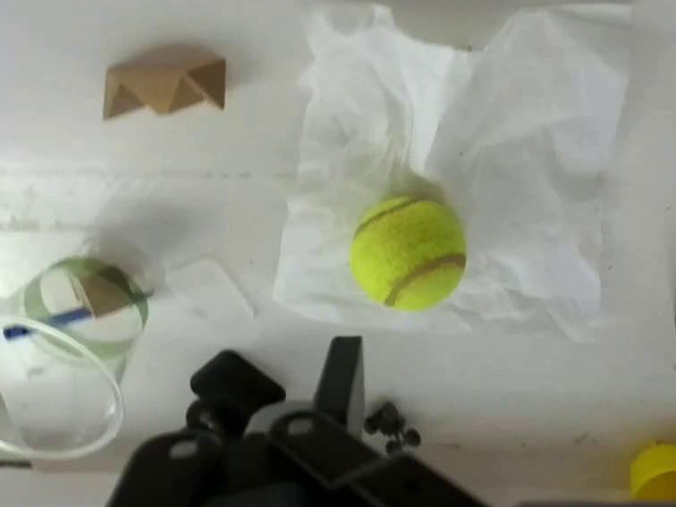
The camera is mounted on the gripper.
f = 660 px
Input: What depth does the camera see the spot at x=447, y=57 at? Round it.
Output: Judging by eye, the spot at x=447, y=57 is 0.29 m from the camera.
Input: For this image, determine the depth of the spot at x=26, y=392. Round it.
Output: The distance from the camera to the spot at x=26, y=392 is 0.50 m.
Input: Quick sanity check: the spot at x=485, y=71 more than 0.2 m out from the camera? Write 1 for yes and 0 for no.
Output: 1
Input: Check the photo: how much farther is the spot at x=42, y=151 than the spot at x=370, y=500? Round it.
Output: With the spot at x=370, y=500 set to zero depth, the spot at x=42, y=151 sits at 0.31 m.
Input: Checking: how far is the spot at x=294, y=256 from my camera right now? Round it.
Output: The scene depth at the spot at x=294, y=256 is 0.40 m.
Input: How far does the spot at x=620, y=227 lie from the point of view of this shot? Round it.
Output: The distance between the lens and the spot at x=620, y=227 is 0.37 m.
